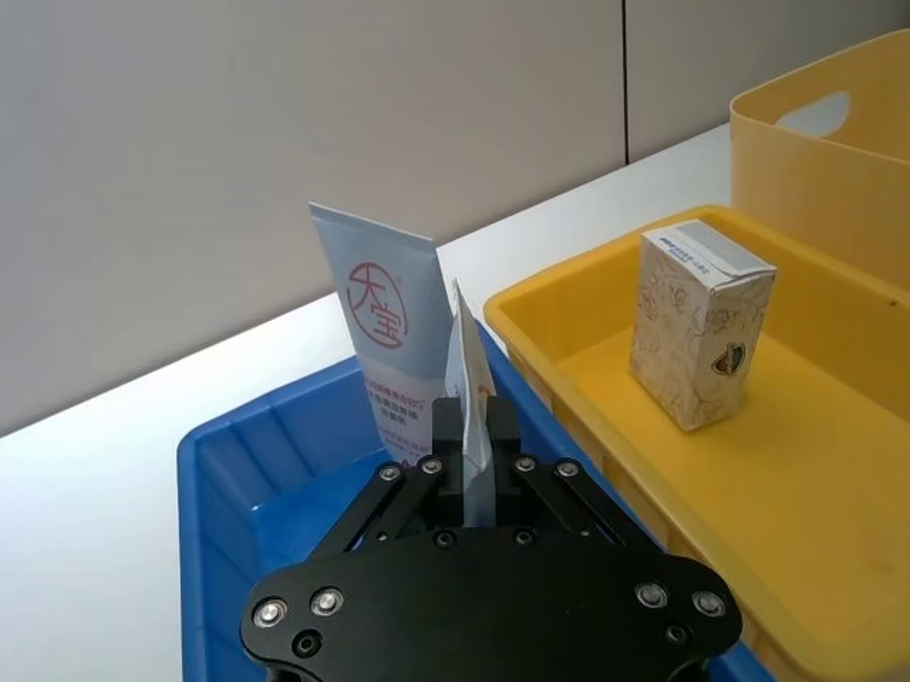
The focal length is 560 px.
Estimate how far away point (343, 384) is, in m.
0.309
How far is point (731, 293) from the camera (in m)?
0.252
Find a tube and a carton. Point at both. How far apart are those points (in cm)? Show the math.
Tube: pixel (391, 385), depth ~ 23.7 cm
Carton: pixel (700, 324), depth ~ 26.4 cm
Difference in the image plane ~ 14.5 cm
Depth difference = 26.4 - 23.7 = 2.7 cm
Total distance = sqrt(difference in the image plane**2 + depth difference**2) = sqrt(14.5**2 + 2.7**2) = 14.7 cm
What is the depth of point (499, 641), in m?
0.094
